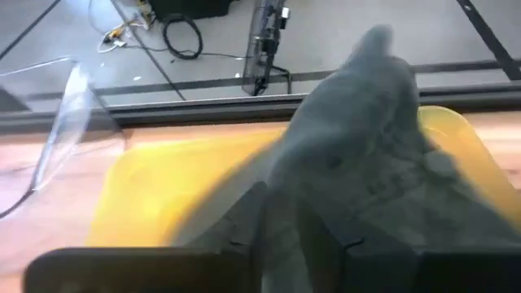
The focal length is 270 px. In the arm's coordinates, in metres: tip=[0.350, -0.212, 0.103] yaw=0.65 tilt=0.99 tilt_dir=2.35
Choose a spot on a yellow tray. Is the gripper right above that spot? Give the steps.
Yellow tray: at (164, 176)
Where the gripper would land: (301, 258)
Error right in the picture: about -0.117 m
Error up in the picture: about 0.071 m
Picture right, in the arm's axes = (cos(yaw), sin(yaw)) = (cos(0.65), sin(0.65)) = (0.796, 0.605)
Picture up, in the arm's axes = (-sin(yaw), cos(yaw)) = (-0.605, 0.796)
Move = error right * picture right + error up * picture up = -0.117 * (0.796, 0.605) + 0.071 * (-0.605, 0.796) = (-0.136, -0.014) m
Target = tip + move = (0.350, -0.212) + (-0.136, -0.014) = (0.214, -0.226) m
Length of the move = sqrt((-0.136)^2 + (-0.014)^2) = 0.137 m
Lined up (within 0.02 m)? 0.137 >= 0.02, so no
